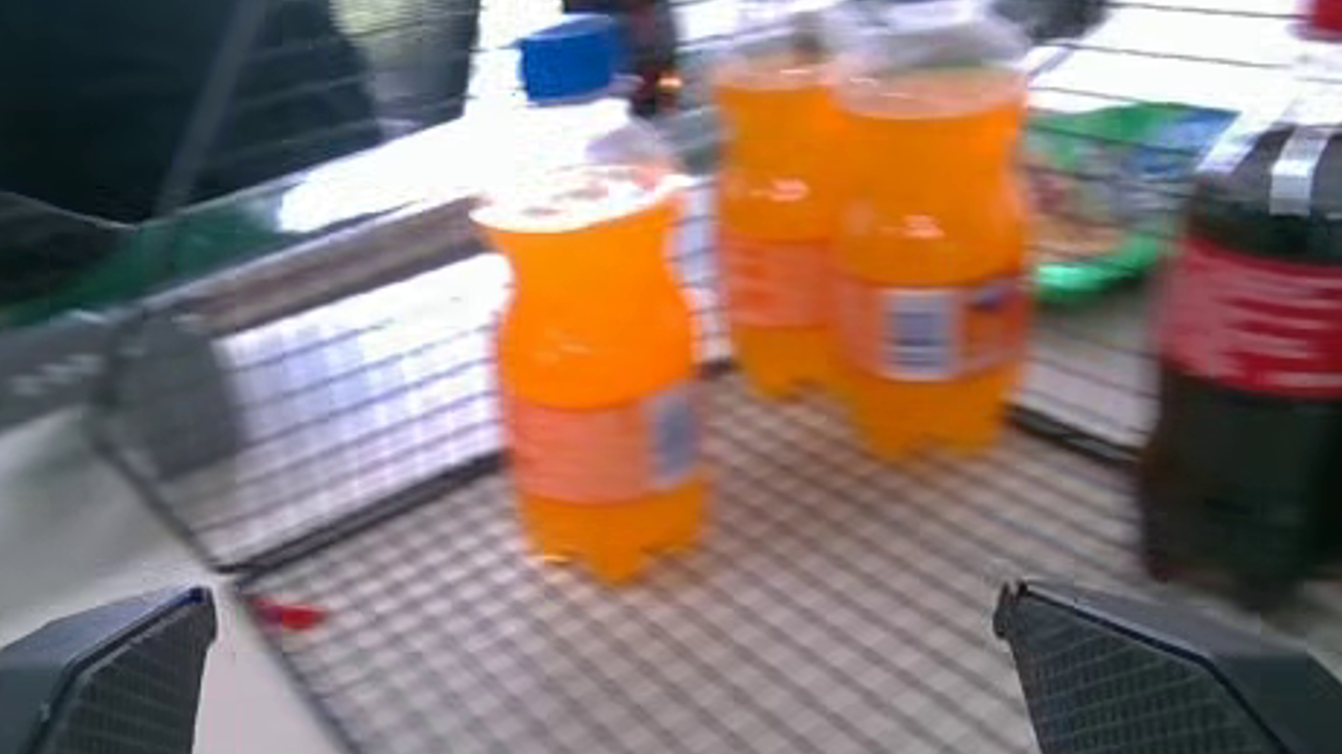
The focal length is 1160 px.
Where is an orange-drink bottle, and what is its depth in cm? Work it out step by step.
Pixel: (932, 85)
Edge pixels: (842, 190), (1019, 186)
Apparent span = √((1019 - 842)² + (190 - 186)²) = 177 px
True span ≈ 5.3 cm
Depth = focal length · true span / apparent span = 1160 · 5.3 / 177 = 34.7 cm
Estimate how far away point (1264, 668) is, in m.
0.074
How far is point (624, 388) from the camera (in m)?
0.326
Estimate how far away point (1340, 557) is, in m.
0.287
